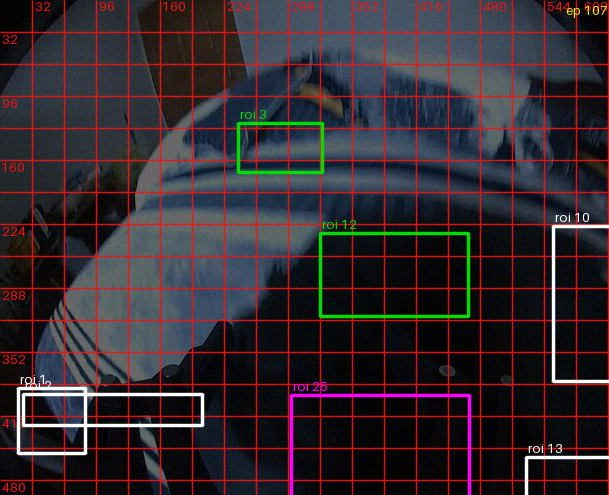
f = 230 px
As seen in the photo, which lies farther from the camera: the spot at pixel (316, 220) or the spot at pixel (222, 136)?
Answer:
the spot at pixel (222, 136)
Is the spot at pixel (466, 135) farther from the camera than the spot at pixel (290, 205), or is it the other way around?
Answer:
the spot at pixel (466, 135)
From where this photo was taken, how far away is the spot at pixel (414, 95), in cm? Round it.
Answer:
approx. 52 centimeters
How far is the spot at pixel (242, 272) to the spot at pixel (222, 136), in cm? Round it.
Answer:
approx. 55 centimeters
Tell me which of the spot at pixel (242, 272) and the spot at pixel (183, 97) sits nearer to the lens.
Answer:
the spot at pixel (242, 272)
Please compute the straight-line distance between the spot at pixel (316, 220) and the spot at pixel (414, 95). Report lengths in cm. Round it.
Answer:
approx. 58 centimeters
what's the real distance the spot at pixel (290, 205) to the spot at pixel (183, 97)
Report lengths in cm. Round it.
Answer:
approx. 217 centimeters
